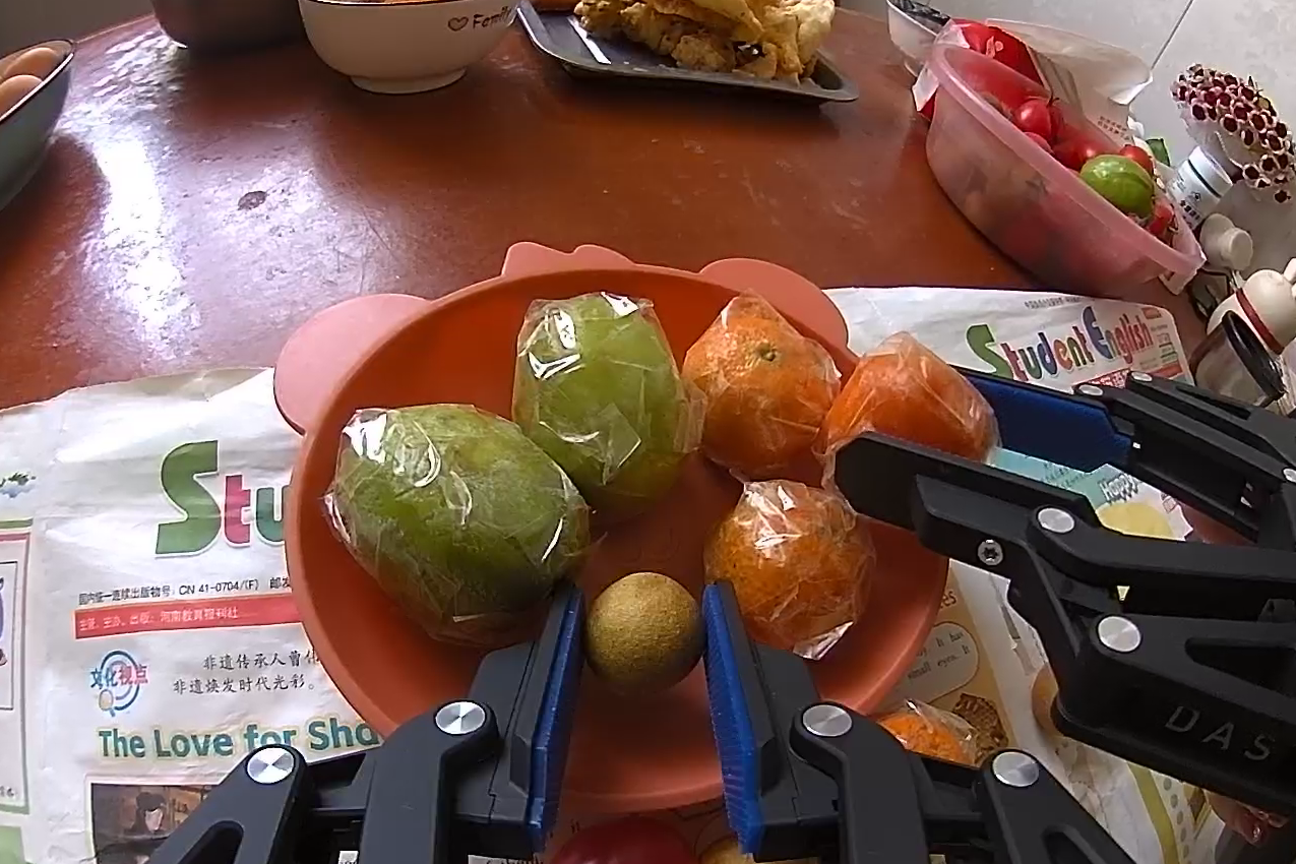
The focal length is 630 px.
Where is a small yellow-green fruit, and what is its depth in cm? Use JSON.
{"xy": [642, 631], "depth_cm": 10.7}
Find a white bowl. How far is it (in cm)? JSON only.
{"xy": [412, 44], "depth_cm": 21.4}
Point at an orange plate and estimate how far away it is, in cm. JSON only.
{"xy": [383, 352], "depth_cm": 13.6}
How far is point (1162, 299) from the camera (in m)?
0.346
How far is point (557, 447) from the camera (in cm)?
12.5
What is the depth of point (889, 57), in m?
0.462
